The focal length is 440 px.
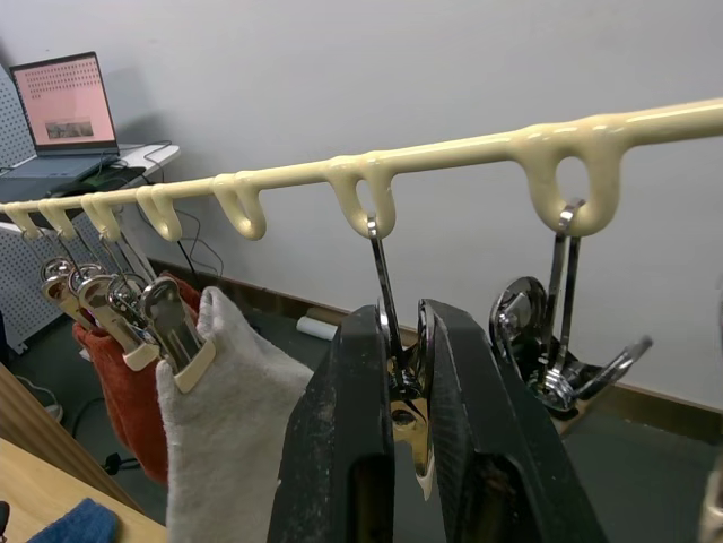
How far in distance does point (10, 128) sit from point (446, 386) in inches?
65.59

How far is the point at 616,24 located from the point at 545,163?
72.2cm

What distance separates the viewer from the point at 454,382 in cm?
7.1

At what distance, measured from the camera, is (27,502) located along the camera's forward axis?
34.6cm

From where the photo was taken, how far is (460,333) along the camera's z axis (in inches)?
3.23

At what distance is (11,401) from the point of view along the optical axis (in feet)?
1.527

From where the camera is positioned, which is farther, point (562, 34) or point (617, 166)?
point (562, 34)

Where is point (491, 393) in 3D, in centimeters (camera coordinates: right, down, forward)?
(2.0, 1.9, 6.8)

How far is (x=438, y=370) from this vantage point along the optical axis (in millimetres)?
82

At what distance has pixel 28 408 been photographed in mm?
486

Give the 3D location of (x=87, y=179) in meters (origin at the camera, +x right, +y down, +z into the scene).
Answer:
(-0.635, -0.209, 1.000)

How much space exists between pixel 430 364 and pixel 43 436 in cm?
59.3

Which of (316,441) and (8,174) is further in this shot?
(8,174)

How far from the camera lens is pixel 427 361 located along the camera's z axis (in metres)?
0.092

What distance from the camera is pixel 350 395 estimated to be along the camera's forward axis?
67mm

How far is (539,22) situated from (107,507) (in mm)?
801

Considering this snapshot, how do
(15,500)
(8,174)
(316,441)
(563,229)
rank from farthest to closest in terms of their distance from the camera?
(8,174)
(15,500)
(563,229)
(316,441)

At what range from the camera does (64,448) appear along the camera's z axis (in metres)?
0.535

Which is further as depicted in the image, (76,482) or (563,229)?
(76,482)

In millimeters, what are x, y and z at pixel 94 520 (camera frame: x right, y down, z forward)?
(-193, 179, 312)

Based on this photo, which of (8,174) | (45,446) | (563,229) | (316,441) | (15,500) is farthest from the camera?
(8,174)

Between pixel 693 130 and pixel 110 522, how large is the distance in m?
0.389

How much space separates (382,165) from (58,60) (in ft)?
4.274
